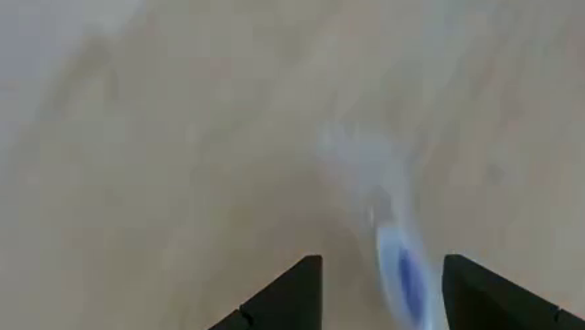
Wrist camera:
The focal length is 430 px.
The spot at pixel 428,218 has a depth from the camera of one hundred forty millimetres.
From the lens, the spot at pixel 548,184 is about one hundred forty-five millimetres away.
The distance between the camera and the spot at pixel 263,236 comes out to one hundred thirty-five millimetres.
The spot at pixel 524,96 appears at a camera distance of one hundred forty-seven millimetres.
